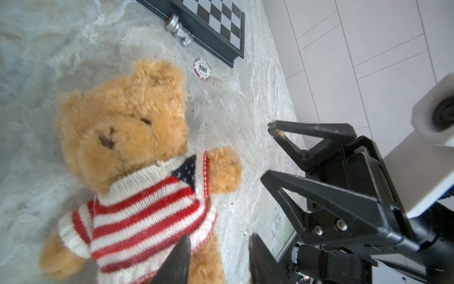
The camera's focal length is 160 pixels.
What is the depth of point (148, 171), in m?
0.145
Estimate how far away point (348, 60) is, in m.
0.481
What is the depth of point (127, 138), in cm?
13.3
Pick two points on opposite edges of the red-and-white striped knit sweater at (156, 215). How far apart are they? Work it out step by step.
Physical size ~ 14.0 cm
Endpoints: (86, 258), (208, 184)
Size in pixels = sqrt((208 - 86)**2 + (258 - 184)**2) = 143 px
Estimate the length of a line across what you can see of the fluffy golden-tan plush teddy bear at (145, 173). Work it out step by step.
Physical size ~ 16.1 cm
Endpoints: (67, 165), (239, 184)
Size in pixels = sqrt((239 - 67)**2 + (184 - 165)**2) = 173 px
